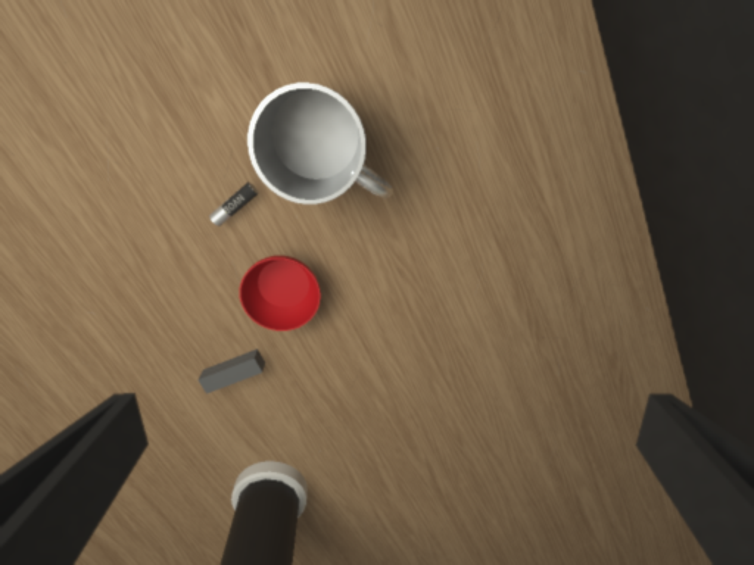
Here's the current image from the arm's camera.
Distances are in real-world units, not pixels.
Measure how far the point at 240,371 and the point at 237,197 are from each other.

18.4 cm

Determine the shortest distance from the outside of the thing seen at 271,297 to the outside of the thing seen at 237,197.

4.8 cm

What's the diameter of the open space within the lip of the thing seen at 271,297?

7.4 cm

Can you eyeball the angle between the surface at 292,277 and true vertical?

90 deg

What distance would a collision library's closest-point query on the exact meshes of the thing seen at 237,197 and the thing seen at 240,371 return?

14.1 cm

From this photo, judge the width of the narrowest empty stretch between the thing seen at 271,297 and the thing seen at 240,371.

4.6 cm

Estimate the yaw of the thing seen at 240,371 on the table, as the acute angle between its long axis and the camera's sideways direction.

22 deg

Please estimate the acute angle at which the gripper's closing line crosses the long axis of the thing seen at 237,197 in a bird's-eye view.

37 deg

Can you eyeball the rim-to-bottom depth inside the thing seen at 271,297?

2.9 cm

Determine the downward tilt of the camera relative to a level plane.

68 deg

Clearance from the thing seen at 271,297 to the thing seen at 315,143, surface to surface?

7.0 cm

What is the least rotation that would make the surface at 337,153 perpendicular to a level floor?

90 deg

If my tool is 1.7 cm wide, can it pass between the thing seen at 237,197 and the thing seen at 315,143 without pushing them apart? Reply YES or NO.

YES

